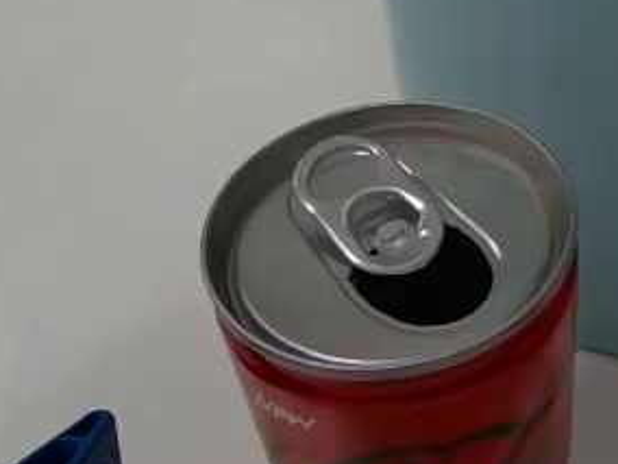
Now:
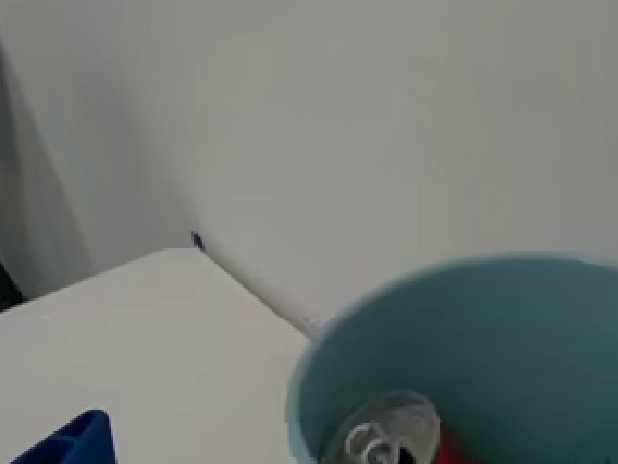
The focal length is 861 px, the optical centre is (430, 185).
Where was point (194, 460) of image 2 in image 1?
out of view
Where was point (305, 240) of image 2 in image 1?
out of view
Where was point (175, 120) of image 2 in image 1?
out of view
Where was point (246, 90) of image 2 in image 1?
out of view
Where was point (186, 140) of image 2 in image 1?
out of view
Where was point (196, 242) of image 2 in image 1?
out of view
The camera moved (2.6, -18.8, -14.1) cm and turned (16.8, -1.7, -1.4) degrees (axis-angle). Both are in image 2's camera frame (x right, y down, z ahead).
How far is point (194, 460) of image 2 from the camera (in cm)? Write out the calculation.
In image 1: out of view, so can't triangulate
Estimated depth ≈ 59.9 cm
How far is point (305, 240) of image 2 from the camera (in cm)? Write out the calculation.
In image 1: out of view, so can't triangulate
Estimated depth ≈ 69.0 cm
